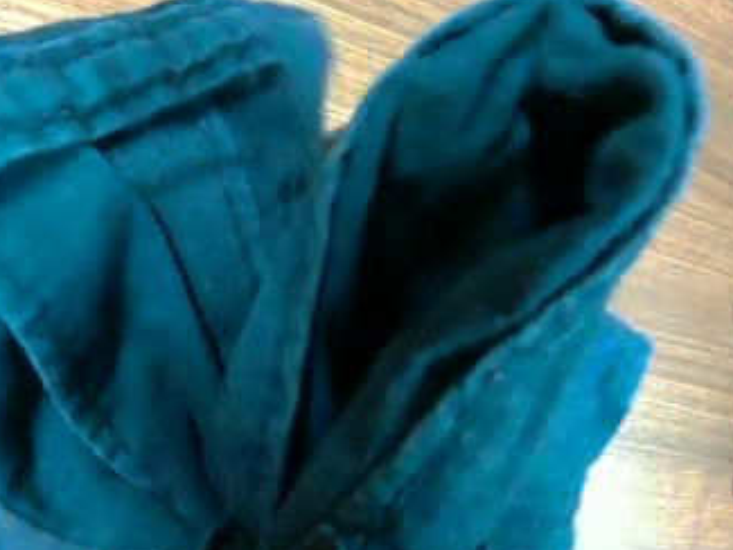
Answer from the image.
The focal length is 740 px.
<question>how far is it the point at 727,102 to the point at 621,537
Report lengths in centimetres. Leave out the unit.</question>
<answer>26.8</answer>
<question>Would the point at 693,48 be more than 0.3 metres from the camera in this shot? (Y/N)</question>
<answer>Y</answer>
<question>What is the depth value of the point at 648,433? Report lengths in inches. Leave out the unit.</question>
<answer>16.6</answer>
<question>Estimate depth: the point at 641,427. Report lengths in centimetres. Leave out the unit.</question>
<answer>42.0</answer>
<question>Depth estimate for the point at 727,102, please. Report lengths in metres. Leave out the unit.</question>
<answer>0.470</answer>
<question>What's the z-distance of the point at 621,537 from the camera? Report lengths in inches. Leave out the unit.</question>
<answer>16.1</answer>
